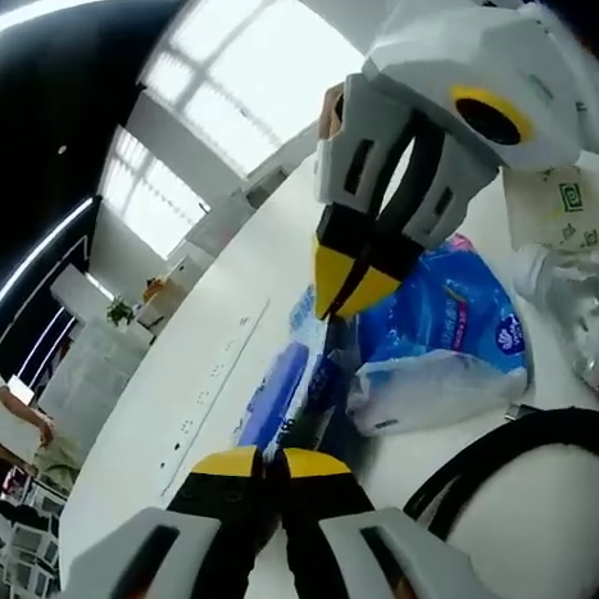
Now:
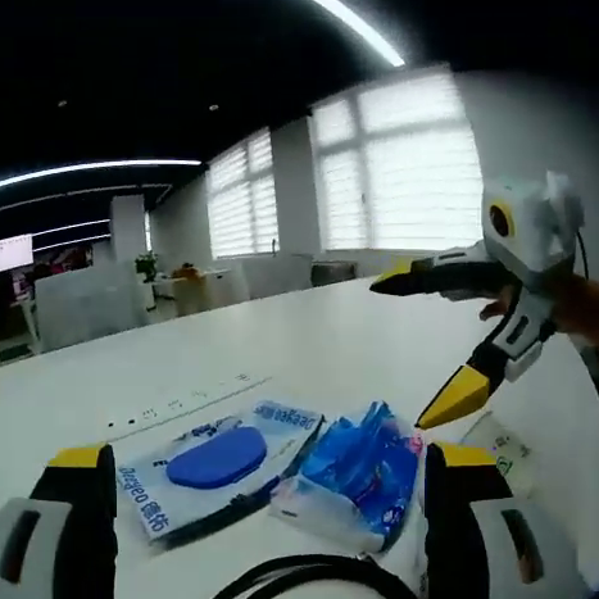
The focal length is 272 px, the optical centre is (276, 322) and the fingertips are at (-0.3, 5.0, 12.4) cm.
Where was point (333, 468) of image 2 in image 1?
[395, 326]
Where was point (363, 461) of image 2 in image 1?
[425, 293]
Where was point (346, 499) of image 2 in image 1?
[443, 352]
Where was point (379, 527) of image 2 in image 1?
[509, 360]
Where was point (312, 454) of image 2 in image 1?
[359, 333]
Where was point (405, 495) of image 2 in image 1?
[504, 300]
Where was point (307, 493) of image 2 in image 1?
[390, 382]
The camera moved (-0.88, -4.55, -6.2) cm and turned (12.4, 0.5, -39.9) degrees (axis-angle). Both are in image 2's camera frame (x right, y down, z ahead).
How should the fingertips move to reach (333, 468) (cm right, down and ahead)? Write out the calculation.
Same point in image 1: (395, 326)
Lens distortion: too large to triangulate
Depth by eye: about 16.5 cm
Right of the camera: about 3.9 cm
Down from the camera: about 10.1 cm
From the fingertips = (right, down, depth) - fingertips = (3.9, 10.1, 16.5) - (-0.3, 5.0, 12.4) = (4.2, 5.1, 4.1) cm
Would closing now pinch that exact spot? no
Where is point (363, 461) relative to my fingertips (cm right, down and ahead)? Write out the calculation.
Same point in image 1: (425, 293)
Lens distortion: large, but it mostly cancels out here
With the camera's turn undone = (425, 293) rotated by (-12.4, -0.5, 39.9) degrees = (391, 453)
Parallax in x = 391 - 363 = 28 px
Pixels from centre = 391 - 276 = 115 px
Depth = (focal length * move right - pixels from centre * move ahead) / parallax = (272 * (-0.88) - 115 * (-6.2)) / 28 = (-239.36 - (-713)) / 28 = 473.64 / 28 = 16.9 cm
Right of the camera: about 6.2 cm
Down from the camera: about 9.9 cm
From the fingertips = (right, down, depth) - fingertips = (6.2, 9.9, 16.9) - (-0.3, 5.0, 12.4) = (6.5, 4.9, 4.5) cm
Would closing now pinch that exact spot? no
